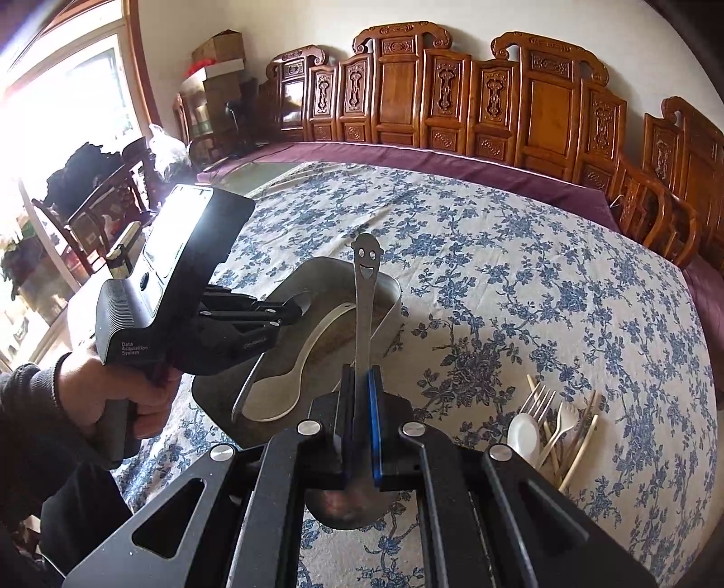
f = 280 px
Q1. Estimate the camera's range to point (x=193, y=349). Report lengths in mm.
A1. The depth is 131 mm.

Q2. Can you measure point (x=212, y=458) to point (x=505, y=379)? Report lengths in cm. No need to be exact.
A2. Looks like 26 cm.

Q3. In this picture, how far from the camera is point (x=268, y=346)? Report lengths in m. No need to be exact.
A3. The depth is 0.18 m.

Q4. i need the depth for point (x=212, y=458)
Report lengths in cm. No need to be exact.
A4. It's 6 cm away.

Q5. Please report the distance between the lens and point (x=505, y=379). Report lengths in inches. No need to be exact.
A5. 10 in or so.

